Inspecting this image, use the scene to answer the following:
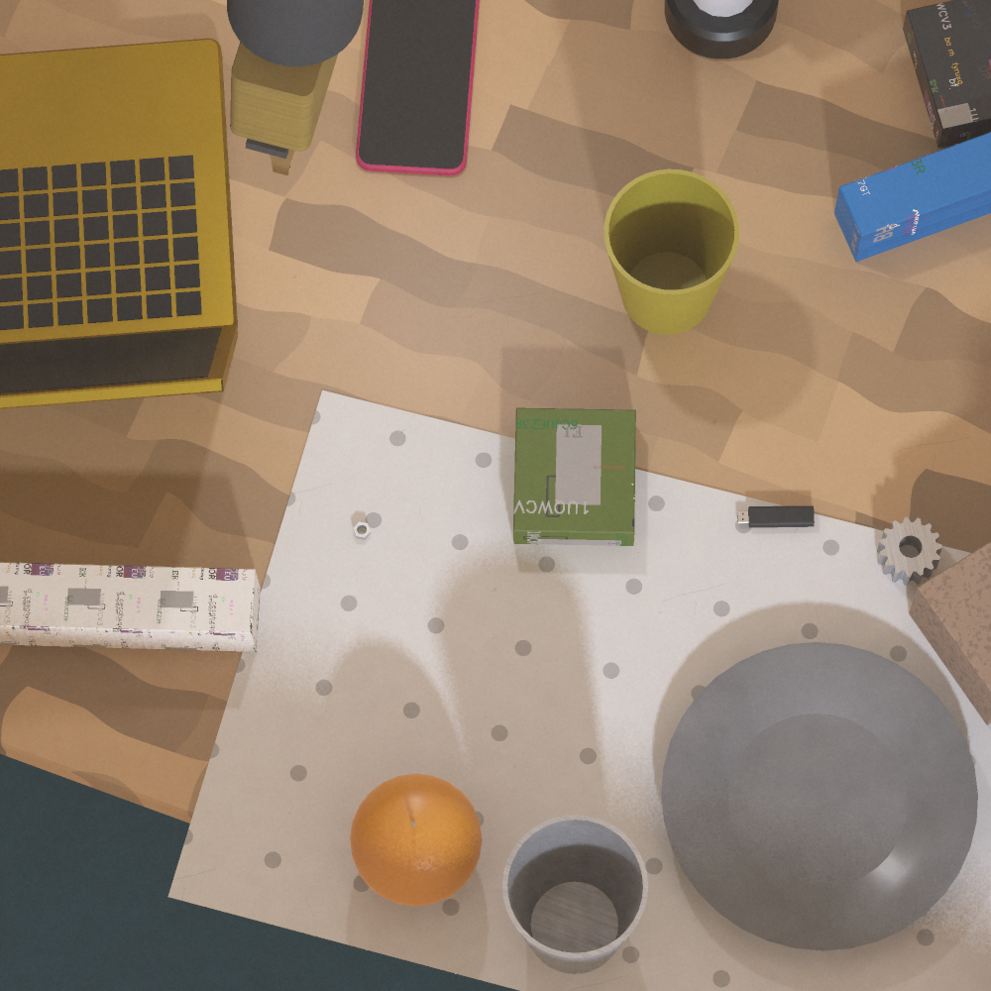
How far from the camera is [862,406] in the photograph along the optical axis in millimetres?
2288

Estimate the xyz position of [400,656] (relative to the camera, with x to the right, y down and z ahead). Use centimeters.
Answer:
(-5.9, 10.0, 224.0)

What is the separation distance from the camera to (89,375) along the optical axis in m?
2.158

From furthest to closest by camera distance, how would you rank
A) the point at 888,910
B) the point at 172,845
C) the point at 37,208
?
the point at 172,845 → the point at 37,208 → the point at 888,910

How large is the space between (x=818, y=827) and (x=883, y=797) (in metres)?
0.045

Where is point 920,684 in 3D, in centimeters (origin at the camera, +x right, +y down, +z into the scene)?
(26.1, 11.6, 220.9)

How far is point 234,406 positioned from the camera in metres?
2.295

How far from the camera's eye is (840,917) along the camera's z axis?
2.171m

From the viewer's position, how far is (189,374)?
2136 mm

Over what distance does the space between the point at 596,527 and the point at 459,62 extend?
33.9 cm

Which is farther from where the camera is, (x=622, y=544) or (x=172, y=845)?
(x=172, y=845)

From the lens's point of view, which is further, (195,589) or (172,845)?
(172,845)

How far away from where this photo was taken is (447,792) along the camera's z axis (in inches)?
84.62

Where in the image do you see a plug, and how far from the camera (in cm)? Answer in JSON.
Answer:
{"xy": [778, 516], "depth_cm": 225.7}

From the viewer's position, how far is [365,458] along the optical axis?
228.1cm

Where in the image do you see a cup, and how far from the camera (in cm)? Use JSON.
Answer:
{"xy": [575, 891], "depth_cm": 218.7}

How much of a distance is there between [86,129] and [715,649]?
1.754 feet

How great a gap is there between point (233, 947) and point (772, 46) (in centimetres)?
86.8

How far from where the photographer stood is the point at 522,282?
7.606 feet
